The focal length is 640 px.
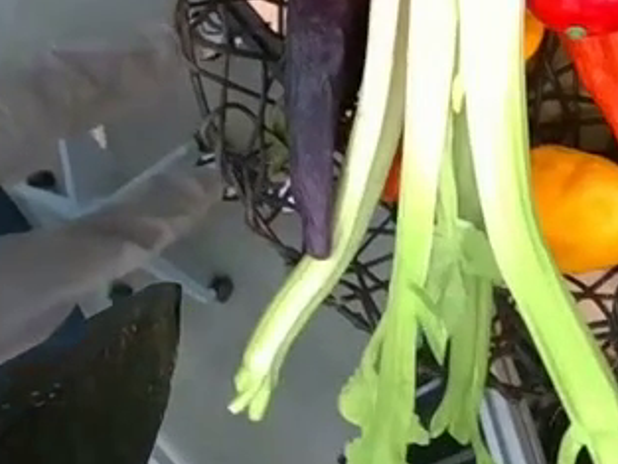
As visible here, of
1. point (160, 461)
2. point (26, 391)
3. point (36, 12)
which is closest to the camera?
point (26, 391)

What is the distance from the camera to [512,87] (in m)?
0.22

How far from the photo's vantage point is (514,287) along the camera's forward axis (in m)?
0.23

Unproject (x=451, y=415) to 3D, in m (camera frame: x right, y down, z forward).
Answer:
(0.059, 0.075, 0.264)

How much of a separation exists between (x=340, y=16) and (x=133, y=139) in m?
1.37

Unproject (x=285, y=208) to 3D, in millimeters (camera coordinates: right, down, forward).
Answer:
(-11, -12, 307)

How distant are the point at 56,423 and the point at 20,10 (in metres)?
1.72

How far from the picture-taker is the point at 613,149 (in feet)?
1.00

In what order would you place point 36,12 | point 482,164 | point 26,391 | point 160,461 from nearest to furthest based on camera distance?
point 26,391, point 482,164, point 36,12, point 160,461

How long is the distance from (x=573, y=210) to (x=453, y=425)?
10.4cm

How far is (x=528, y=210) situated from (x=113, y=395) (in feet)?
0.58

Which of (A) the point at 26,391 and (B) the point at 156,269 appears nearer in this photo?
(A) the point at 26,391

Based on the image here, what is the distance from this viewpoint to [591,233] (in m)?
0.27

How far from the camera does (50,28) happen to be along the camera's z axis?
1.53 metres

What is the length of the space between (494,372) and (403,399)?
8.4 centimetres

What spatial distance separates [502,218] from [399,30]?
80 mm

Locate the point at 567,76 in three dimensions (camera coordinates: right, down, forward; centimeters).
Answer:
(12.6, -7.6, 30.1)

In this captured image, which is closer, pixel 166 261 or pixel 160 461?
pixel 166 261

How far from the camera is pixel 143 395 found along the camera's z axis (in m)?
0.09

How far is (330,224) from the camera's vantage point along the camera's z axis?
0.26m

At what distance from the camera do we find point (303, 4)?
0.26 m

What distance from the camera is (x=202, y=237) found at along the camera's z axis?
1.59 metres

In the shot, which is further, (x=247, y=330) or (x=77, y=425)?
(x=247, y=330)
